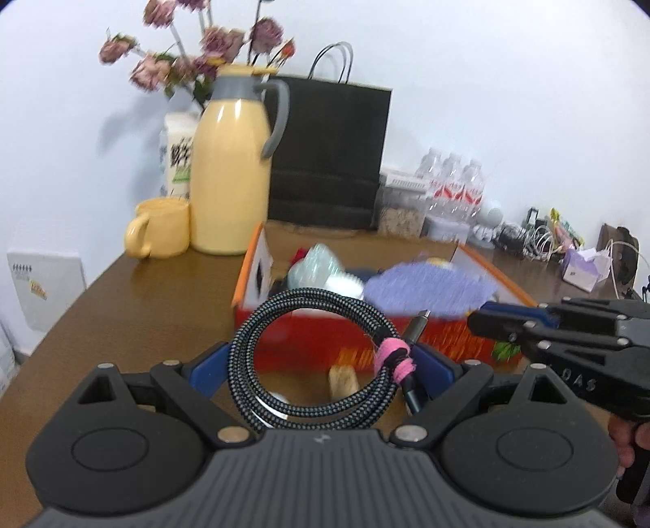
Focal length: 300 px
camera-to-brown table at (142, 309) distance	31.8 cm
the open red-and-orange box at (325, 341) camera range	24.8 cm
the yellow mug at (163, 228) observed depth	43.0 cm
closer one (the black paper bag at (329, 154), the purple cloth at (431, 288))	the purple cloth
larger camera distance the yellow jug at (232, 175) or the surface at (74, 221)	the surface at (74, 221)
the surface at (156, 143) depth value	61.9 cm
the surface at (378, 61)-the surface at (298, 319) closer to camera	the surface at (298, 319)
